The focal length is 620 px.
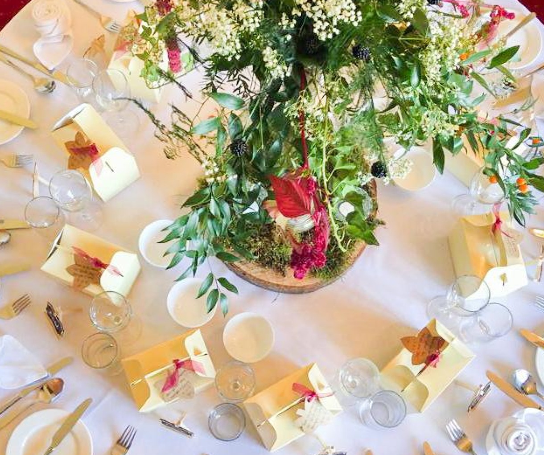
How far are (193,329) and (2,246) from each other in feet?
2.10

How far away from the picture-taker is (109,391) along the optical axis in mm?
1772

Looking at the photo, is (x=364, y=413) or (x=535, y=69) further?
(x=535, y=69)

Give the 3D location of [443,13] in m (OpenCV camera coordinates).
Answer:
(0.35, -0.44, 1.29)

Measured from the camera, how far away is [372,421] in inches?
69.4

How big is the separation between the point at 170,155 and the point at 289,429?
2.65 ft

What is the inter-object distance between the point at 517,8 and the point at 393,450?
5.32ft

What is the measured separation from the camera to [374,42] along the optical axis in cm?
130

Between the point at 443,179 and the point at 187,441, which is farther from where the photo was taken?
the point at 443,179

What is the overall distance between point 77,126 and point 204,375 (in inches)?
33.6

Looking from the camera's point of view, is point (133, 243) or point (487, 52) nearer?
point (487, 52)

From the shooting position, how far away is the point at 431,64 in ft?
4.07

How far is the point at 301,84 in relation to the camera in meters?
1.36

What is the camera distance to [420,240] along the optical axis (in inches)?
79.2

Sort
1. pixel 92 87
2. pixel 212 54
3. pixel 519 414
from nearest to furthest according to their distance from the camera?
pixel 212 54
pixel 519 414
pixel 92 87

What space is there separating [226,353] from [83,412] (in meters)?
0.43

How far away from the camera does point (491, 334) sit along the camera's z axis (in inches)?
72.8

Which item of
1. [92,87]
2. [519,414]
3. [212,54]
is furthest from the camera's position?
[92,87]

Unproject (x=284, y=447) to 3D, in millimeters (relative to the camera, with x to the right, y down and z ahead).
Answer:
(35, 618, 1729)

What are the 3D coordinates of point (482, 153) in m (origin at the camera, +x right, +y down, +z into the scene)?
(0.63, -0.22, 1.85)

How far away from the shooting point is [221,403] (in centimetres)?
177

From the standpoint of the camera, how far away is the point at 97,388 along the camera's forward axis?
5.82ft

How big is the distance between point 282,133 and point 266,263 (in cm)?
60
